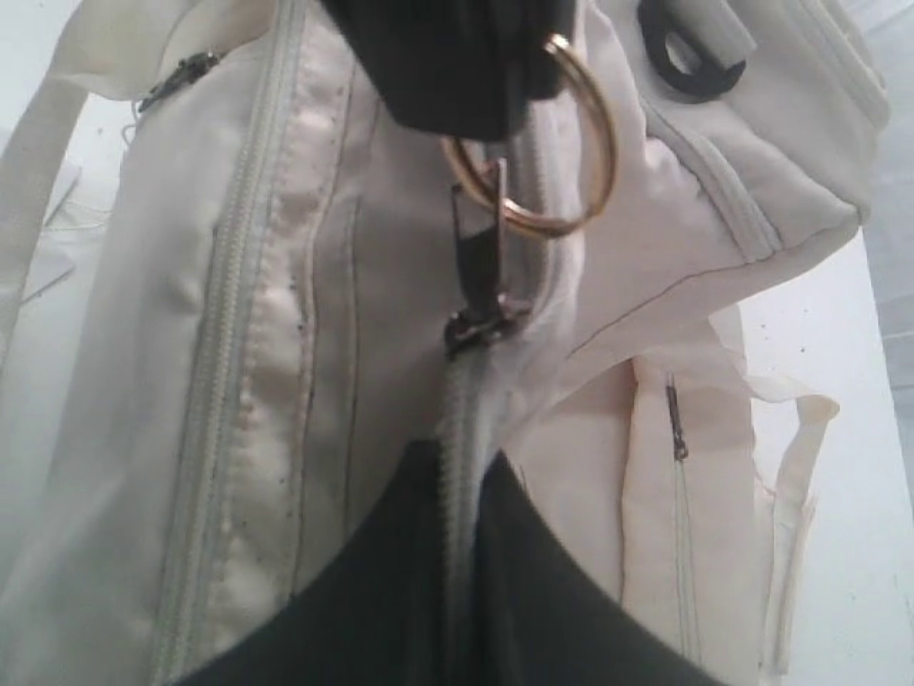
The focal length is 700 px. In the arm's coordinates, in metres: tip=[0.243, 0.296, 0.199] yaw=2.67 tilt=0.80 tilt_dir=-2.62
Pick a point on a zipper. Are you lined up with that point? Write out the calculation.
Zipper: pixel (683, 593)
Where the gripper would land if lowered straight down: (202, 511)
Error right in the picture ≈ 0.240 m
Error up in the picture ≈ -0.037 m
Picture right, in the arm's axes = (cos(yaw), sin(yaw)) = (cos(2.67), sin(2.67)) = (-0.891, 0.454)
Picture up, in the arm's axes = (-sin(yaw), cos(yaw)) = (-0.454, -0.891)
Move = error right * picture right + error up * picture up = 0.240 * (-0.891, 0.454) + (-0.037) * (-0.454, -0.891) = (-0.197, 0.142) m
Target = tip + move = (0.243, 0.296) + (-0.197, 0.142) = (0.046, 0.438) m
Length of the move = sqrt((-0.197)^2 + 0.142^2) = 0.243 m
Lined up (within 0.02 m)? 0.243 >= 0.02, so no
